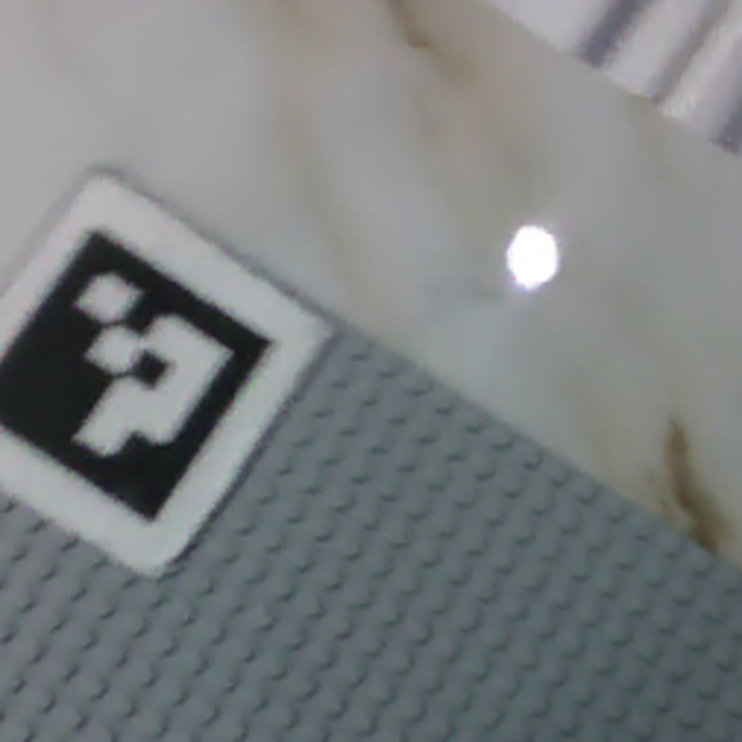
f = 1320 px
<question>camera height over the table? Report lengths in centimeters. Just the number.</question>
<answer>30.2</answer>
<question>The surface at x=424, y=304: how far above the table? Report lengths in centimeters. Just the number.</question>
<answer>0.0</answer>
